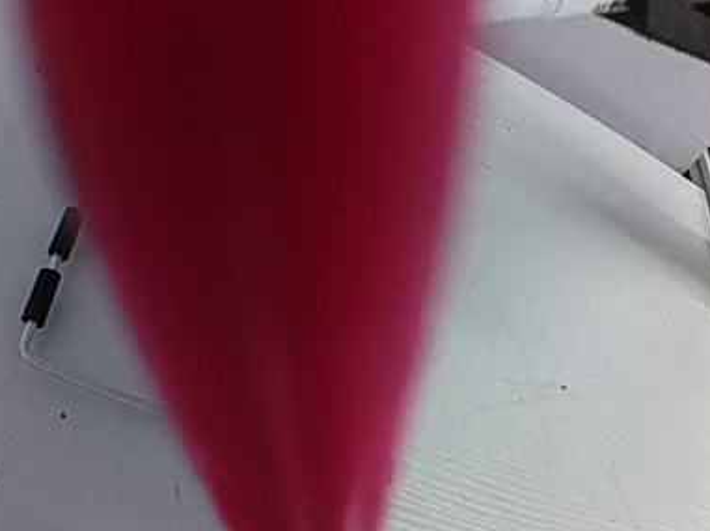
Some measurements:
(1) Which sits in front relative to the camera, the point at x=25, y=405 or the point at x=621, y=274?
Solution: In the depth comparison of the point at x=25, y=405 and the point at x=621, y=274, the closer one is the point at x=25, y=405.
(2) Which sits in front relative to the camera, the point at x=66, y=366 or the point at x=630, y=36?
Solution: In the depth comparison of the point at x=66, y=366 and the point at x=630, y=36, the closer one is the point at x=66, y=366.
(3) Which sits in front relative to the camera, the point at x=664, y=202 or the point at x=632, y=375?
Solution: In the depth comparison of the point at x=664, y=202 and the point at x=632, y=375, the closer one is the point at x=632, y=375.
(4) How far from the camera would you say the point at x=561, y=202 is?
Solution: The picture puts the point at x=561, y=202 at a depth of 444 millimetres.
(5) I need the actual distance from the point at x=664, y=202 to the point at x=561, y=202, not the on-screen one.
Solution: A string stretched from the point at x=664, y=202 to the point at x=561, y=202 would measure 137 millimetres.
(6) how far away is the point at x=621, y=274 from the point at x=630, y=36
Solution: From the point at x=630, y=36 to the point at x=621, y=274 it is 278 millimetres.
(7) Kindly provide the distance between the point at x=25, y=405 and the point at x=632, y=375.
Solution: The point at x=25, y=405 and the point at x=632, y=375 sit about 343 millimetres from each other.
